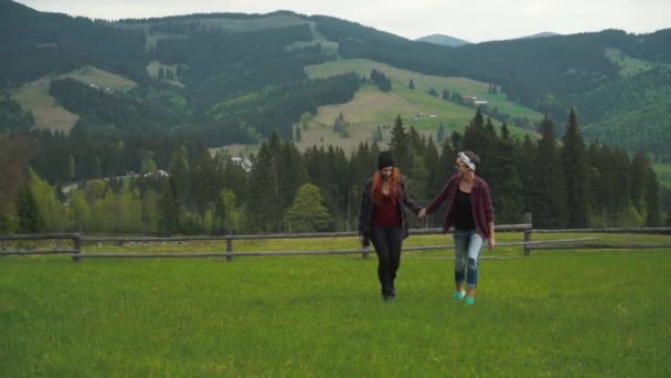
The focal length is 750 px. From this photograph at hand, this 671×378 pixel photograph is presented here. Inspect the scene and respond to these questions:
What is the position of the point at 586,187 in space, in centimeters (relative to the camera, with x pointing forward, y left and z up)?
(7531, -2521, 17)

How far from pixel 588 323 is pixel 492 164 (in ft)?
206

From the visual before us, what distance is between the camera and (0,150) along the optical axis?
71.6 meters

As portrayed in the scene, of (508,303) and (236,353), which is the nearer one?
(236,353)

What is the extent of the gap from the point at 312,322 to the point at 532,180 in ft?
219

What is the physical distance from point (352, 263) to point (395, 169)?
1331cm

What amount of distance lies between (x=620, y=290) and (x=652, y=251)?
64.6 feet

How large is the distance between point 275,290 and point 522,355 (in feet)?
24.6

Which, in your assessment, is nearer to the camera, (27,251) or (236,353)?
(236,353)

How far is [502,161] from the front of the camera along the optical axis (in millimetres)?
72312

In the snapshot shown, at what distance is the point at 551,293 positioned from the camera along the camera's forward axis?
1491 cm

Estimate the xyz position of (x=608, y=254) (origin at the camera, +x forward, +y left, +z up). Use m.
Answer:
(32.69, -11.90, -2.86)

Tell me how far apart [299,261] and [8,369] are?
19.4 meters

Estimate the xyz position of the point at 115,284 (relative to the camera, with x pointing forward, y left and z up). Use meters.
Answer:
(17.66, 5.18, -2.25)

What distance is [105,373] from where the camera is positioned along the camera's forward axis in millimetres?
8391

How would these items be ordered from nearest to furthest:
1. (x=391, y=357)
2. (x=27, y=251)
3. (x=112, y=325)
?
(x=391, y=357)
(x=112, y=325)
(x=27, y=251)

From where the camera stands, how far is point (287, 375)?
8281mm

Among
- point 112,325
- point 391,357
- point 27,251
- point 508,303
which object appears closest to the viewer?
point 391,357

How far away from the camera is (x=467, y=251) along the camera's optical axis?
43.0 feet

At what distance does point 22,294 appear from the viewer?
15.1 m

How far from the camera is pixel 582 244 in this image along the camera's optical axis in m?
30.3

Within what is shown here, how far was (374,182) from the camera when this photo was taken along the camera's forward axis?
42.7ft

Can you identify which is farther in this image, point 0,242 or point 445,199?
point 0,242
